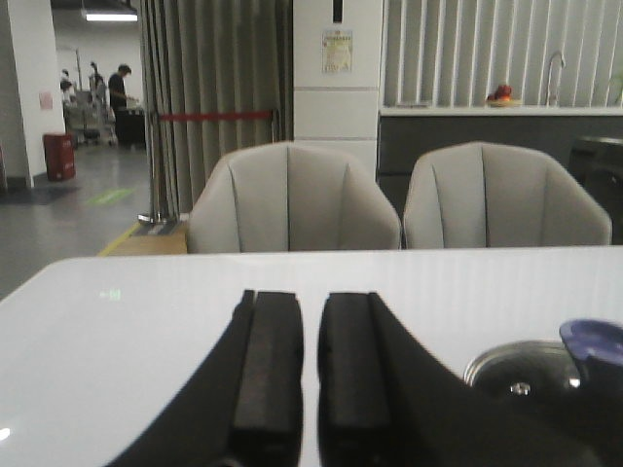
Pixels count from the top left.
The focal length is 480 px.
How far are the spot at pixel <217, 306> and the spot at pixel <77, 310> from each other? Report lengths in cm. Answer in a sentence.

Going straight from the spot at pixel <217, 306> to the spot at pixel <77, 310> covers 18.1cm.

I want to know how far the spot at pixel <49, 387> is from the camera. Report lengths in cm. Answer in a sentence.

The camera sees the spot at pixel <49, 387> at a depth of 48.2cm.

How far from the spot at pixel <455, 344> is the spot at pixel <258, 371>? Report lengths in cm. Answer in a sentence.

The vector from the spot at pixel <258, 371> to the spot at pixel <455, 344> has a length of 52.7cm.

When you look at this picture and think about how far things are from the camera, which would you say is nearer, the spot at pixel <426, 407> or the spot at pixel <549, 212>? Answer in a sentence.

From the camera's viewpoint, the closer of the spot at pixel <426, 407> and the spot at pixel <549, 212> is the spot at pixel <426, 407>.

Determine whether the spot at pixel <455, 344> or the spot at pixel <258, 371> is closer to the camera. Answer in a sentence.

In this photo, of the spot at pixel <455, 344> and the spot at pixel <258, 371>, the one closer to the camera is the spot at pixel <258, 371>.

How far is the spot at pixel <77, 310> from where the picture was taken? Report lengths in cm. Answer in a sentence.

The z-distance from the camera to the spot at pixel <77, 310> is 63.6cm.

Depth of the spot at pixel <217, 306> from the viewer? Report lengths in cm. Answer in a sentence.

The range from the camera to the spot at pixel <217, 306> is 65.8cm.

